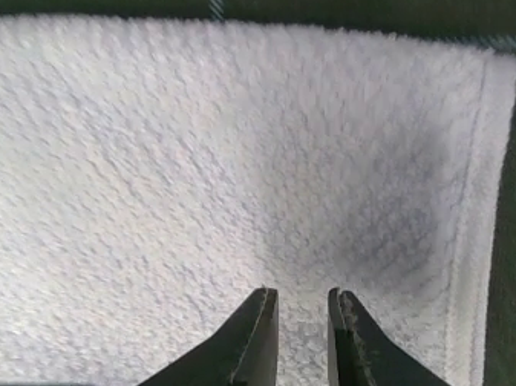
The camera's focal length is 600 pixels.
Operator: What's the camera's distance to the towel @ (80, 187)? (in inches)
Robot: 6.8
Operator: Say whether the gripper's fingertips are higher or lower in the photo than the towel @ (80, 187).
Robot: lower
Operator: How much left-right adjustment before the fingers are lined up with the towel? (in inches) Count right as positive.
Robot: -2.5
